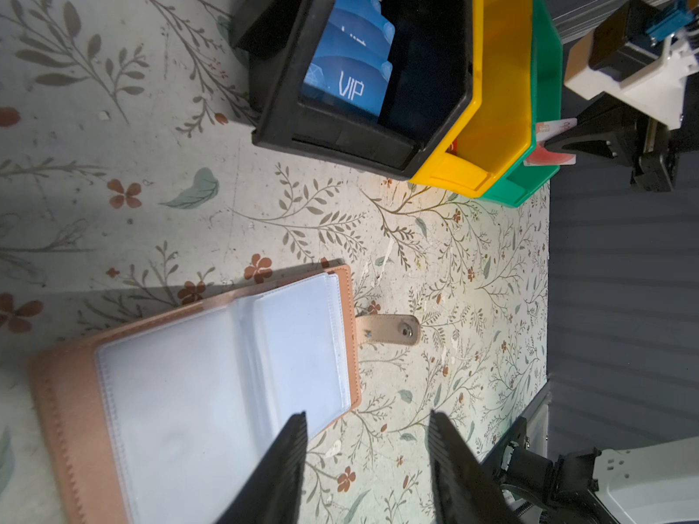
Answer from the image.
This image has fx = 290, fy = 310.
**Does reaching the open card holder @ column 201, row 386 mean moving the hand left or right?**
Confirmed: left.

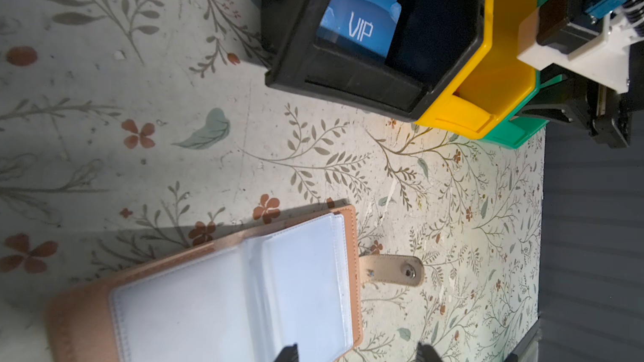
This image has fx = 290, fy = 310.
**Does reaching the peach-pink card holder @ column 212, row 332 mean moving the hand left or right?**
Confirmed: left.

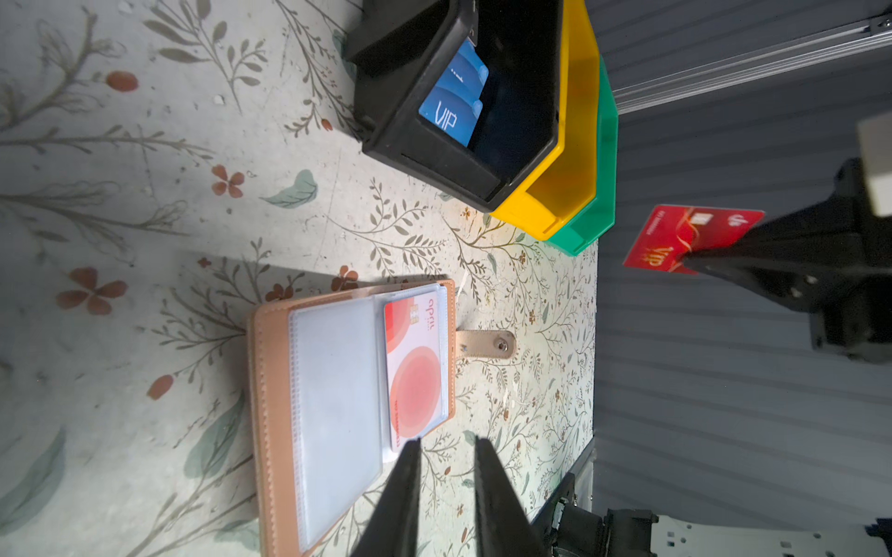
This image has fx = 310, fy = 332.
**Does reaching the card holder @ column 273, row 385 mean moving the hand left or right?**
Confirmed: left.

